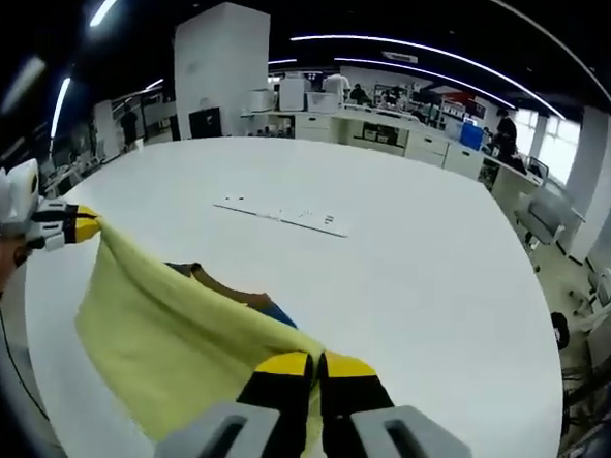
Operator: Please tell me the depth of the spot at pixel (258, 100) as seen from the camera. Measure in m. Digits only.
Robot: 2.196
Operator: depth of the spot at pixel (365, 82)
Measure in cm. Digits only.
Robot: 465.2
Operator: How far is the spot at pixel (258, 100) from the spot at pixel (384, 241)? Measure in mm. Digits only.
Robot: 2497
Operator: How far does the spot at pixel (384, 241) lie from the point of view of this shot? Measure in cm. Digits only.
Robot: 34.0
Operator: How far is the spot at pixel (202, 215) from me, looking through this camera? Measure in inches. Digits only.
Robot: 16.0
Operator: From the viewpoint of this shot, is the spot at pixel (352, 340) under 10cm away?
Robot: nope
